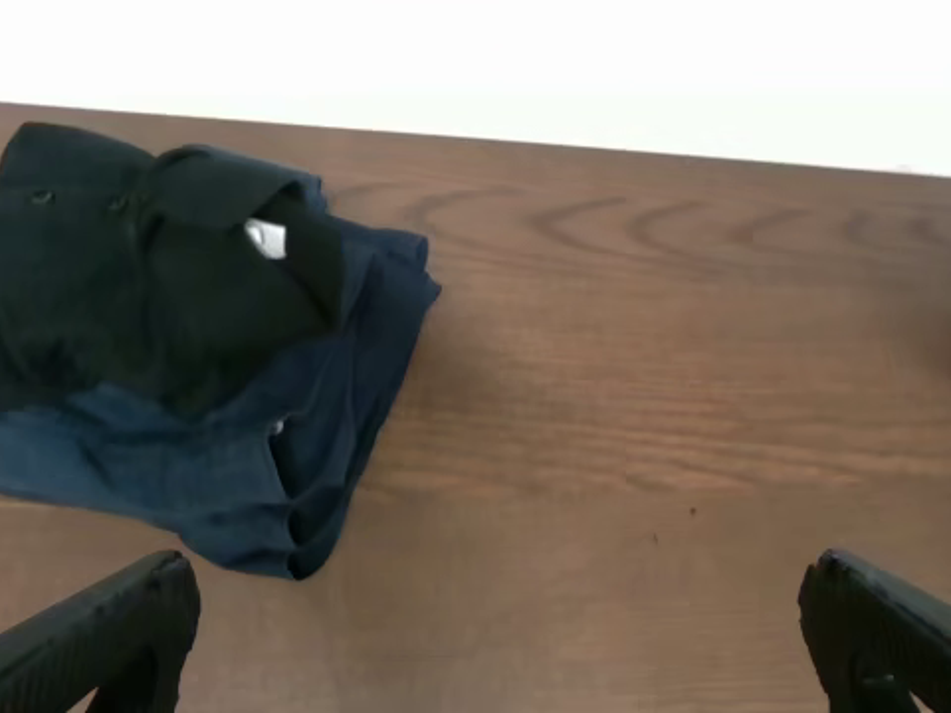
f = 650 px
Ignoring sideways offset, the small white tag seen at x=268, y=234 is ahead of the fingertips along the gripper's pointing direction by 33 cm.
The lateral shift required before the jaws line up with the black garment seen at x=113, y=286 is 21 cm left.
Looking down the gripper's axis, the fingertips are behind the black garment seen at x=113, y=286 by 26 cm.
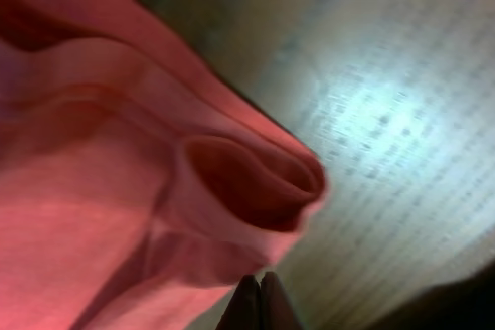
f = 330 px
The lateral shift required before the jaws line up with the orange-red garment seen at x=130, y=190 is 4 cm left.
